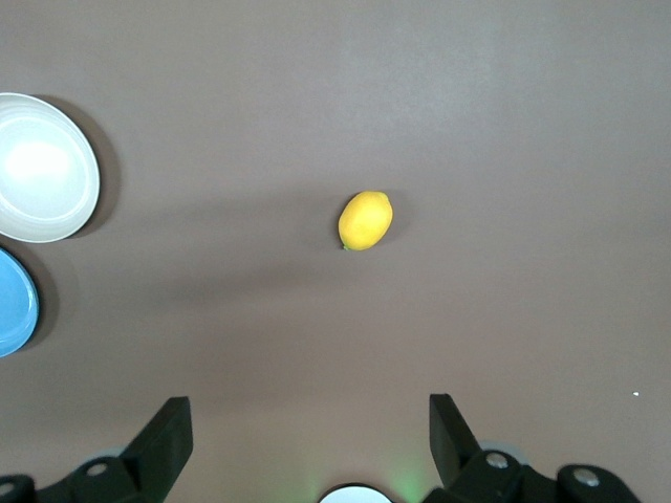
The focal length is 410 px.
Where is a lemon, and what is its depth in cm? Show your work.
Position in the image: (364, 222)
Edge pixels: (365, 191), (365, 248)
Size in pixels = 248 - 191 = 57 px
Physical size ≈ 7.6 cm
Depth = focal length × physical size / size in pixels = 410 × 7.6 / 57 = 54.7 cm
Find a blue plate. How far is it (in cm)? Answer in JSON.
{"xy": [19, 304], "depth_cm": 59.2}
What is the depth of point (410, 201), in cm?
56.2
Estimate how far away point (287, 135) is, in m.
0.54
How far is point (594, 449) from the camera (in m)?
0.65
